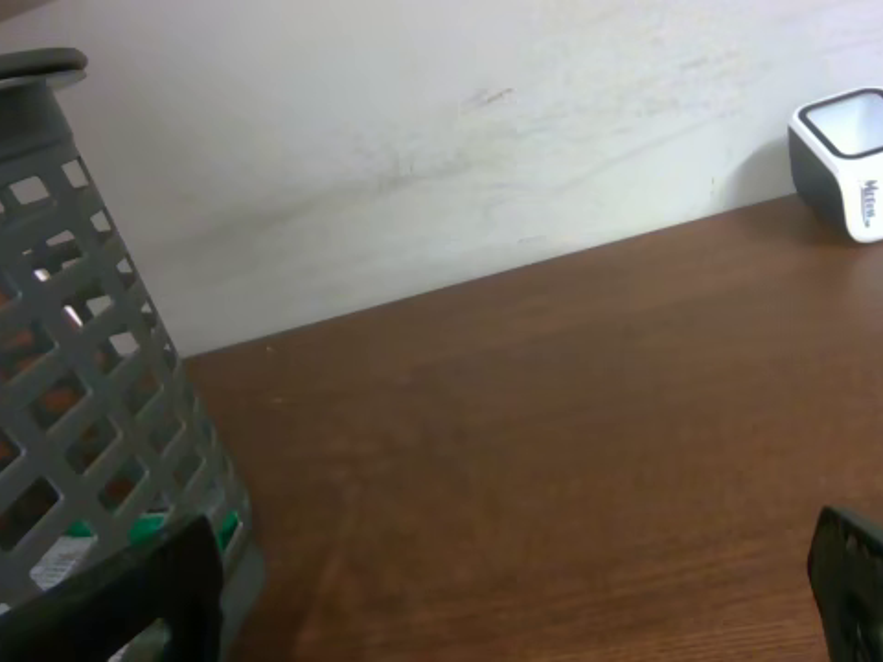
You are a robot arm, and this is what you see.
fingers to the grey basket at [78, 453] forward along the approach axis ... 0.120 m
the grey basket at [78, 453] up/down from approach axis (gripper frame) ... 0.076 m down
